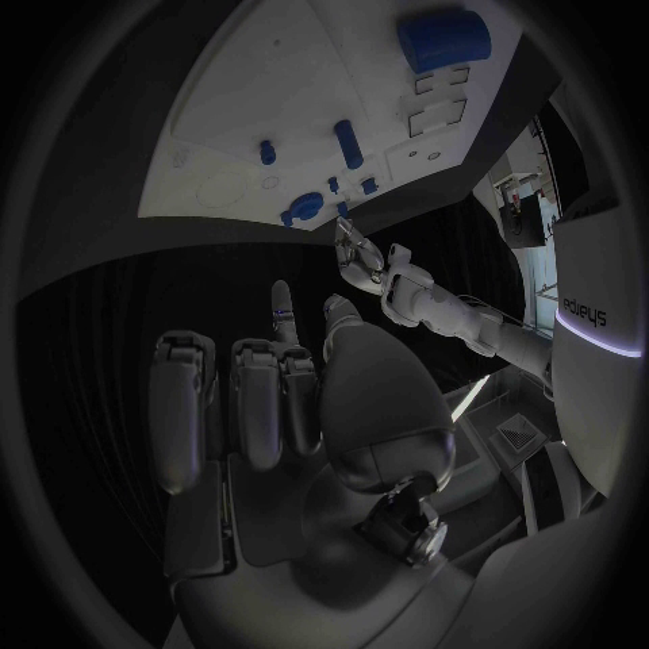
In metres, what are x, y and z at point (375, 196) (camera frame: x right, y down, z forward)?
(0.126, -0.236, 0.368)

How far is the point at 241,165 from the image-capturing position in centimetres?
15.3

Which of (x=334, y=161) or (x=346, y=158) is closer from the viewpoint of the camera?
(x=346, y=158)

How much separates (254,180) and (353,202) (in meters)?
0.249

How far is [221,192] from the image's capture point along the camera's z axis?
17.7cm

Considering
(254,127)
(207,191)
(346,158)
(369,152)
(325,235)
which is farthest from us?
(325,235)

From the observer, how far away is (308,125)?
0.120 meters

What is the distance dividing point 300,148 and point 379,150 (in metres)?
0.125

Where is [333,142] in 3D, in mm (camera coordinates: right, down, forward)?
(13, -151, 152)

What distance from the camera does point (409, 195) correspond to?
41.1cm

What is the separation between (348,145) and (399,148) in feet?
0.422

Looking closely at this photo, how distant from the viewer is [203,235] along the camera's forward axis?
257 mm

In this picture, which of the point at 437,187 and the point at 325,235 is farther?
the point at 325,235

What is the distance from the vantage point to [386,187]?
319 mm

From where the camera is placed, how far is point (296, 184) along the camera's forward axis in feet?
0.764

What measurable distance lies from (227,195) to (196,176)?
0.057m

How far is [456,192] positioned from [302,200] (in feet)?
1.814

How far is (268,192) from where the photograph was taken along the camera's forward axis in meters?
0.224

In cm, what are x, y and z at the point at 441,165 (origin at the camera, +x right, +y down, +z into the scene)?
(23.3, -24.6, 25.2)

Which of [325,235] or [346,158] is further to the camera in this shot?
[325,235]

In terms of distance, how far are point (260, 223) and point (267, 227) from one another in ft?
0.107

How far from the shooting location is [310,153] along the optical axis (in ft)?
0.522

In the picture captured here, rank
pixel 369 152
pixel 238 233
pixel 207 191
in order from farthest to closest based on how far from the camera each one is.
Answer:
pixel 238 233, pixel 369 152, pixel 207 191
